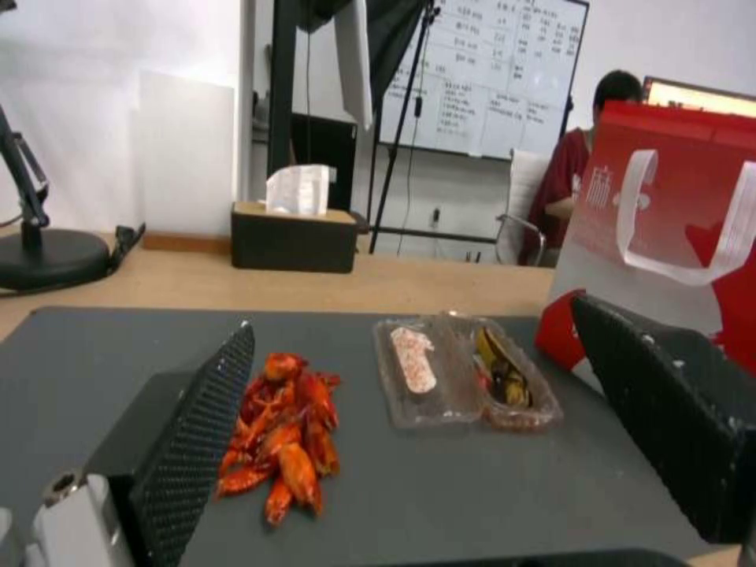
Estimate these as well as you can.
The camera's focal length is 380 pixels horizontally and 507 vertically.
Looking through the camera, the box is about 27.0 in away.
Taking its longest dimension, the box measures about 8.9 in.
